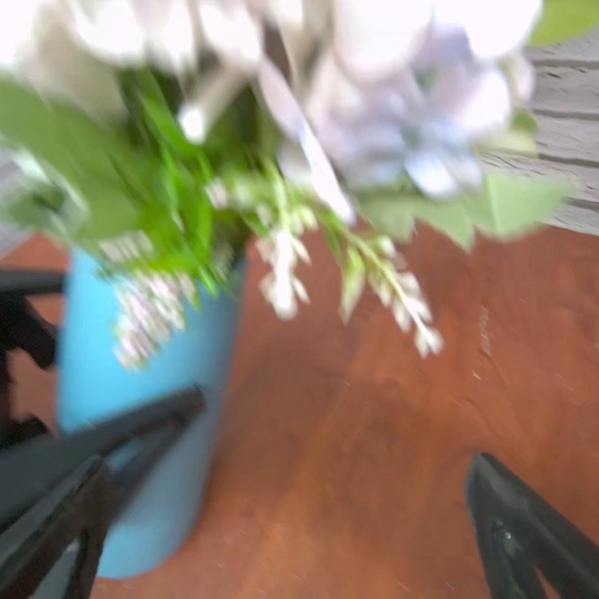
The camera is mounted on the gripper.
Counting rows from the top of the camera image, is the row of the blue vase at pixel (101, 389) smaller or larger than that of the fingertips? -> smaller
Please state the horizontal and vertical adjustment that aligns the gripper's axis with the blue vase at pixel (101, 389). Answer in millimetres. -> 85 left, 29 down
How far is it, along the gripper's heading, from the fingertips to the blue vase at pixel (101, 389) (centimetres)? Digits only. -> 6.0
